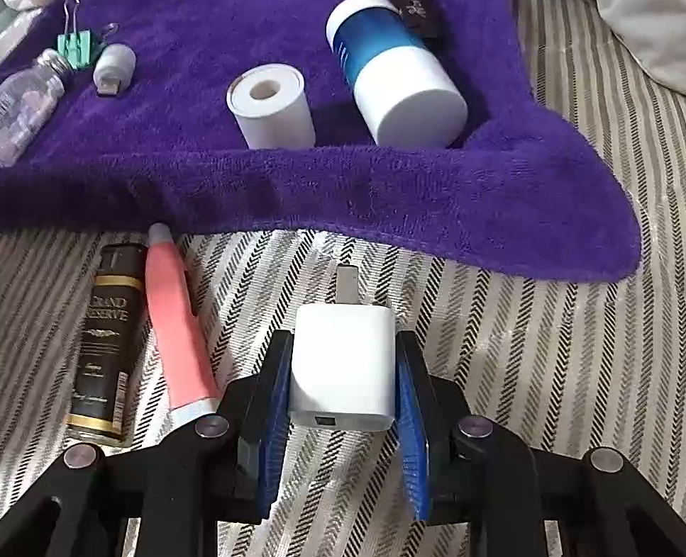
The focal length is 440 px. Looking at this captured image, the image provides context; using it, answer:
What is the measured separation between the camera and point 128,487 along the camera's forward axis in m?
0.066

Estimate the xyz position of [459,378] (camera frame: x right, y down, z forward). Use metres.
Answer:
(0.036, 0.031, 0.129)

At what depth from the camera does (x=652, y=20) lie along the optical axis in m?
0.144

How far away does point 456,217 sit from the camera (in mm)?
129

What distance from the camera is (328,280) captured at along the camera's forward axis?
0.150 m

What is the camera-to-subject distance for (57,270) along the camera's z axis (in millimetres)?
171

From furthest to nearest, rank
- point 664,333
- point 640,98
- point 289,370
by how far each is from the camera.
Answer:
point 640,98
point 664,333
point 289,370

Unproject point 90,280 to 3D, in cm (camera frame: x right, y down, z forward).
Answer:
(-10.8, 0.3, 16.6)

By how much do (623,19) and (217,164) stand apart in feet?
0.698

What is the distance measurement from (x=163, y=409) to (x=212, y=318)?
3.7 cm

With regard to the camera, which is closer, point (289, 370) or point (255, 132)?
point (289, 370)

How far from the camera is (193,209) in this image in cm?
15.2

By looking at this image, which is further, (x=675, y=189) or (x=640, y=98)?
(x=640, y=98)

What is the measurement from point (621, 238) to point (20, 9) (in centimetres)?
61.7

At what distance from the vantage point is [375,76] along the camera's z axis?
14.1 centimetres

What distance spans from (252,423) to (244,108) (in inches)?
4.46

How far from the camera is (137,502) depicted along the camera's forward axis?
0.066 meters

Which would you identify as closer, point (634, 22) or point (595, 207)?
point (595, 207)

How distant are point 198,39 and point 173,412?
0.698ft

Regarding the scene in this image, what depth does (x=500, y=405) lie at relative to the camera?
4.89 inches

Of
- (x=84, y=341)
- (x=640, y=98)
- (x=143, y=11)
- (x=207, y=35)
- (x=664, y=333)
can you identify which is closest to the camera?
(x=664, y=333)

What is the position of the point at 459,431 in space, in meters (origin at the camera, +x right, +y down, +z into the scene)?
(0.022, 0.029, 0.077)

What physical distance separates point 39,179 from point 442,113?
0.544 feet
